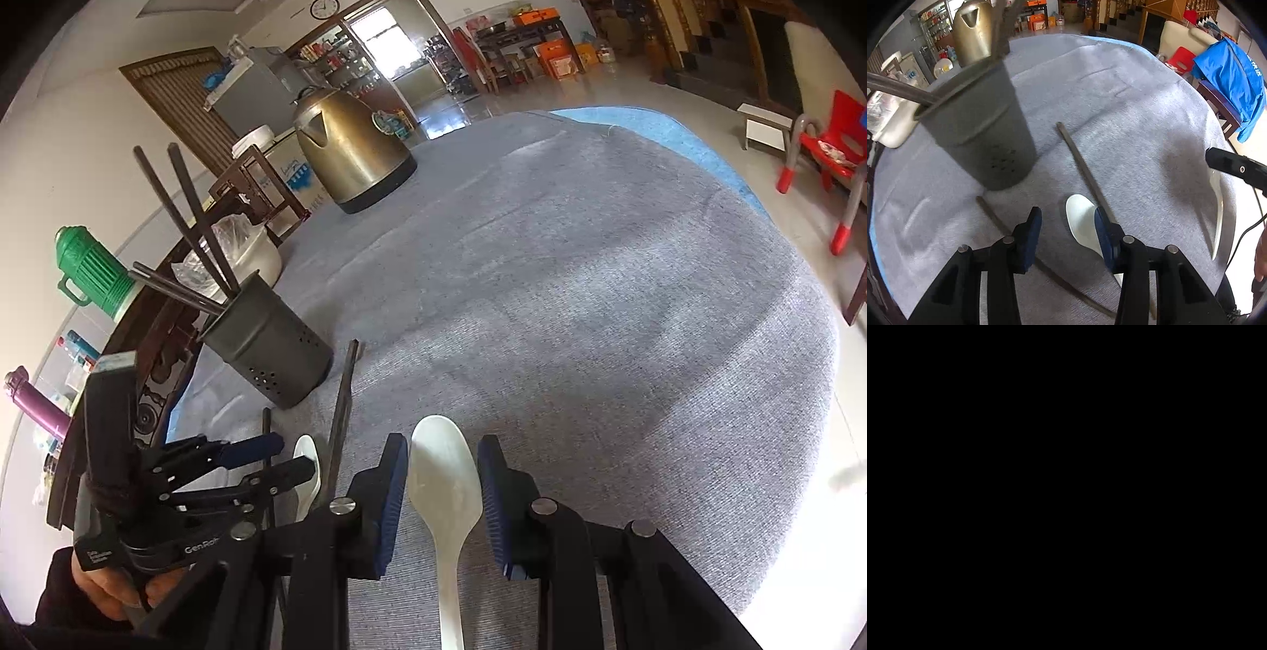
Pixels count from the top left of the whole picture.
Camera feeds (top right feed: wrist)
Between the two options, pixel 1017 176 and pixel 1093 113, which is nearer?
pixel 1017 176

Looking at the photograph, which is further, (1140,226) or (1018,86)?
(1018,86)

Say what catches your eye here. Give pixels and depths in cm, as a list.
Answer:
- utensil holder (979, 135): 8.7 cm
- small spoon (1082, 222): 12.3 cm

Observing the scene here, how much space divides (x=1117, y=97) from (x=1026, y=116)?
135 mm

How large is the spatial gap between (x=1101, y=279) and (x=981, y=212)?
130mm

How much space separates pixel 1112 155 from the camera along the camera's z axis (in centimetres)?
15.9

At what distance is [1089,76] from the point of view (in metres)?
0.23

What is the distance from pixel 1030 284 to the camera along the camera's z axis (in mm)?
106

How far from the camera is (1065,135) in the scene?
167 millimetres

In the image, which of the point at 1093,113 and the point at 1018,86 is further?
the point at 1018,86

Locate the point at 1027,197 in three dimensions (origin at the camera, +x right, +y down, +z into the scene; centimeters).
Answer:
(-3.6, 2.5, 14.0)

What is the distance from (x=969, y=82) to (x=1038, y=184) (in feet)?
0.35

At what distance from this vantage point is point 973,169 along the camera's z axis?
106mm

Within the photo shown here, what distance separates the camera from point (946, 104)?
0.06 meters

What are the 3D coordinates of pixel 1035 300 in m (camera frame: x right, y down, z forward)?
(-0.027, 0.115, 0.098)

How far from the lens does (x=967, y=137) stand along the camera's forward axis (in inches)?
3.19

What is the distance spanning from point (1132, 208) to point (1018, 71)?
30.9cm

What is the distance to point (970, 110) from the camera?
0.07 metres
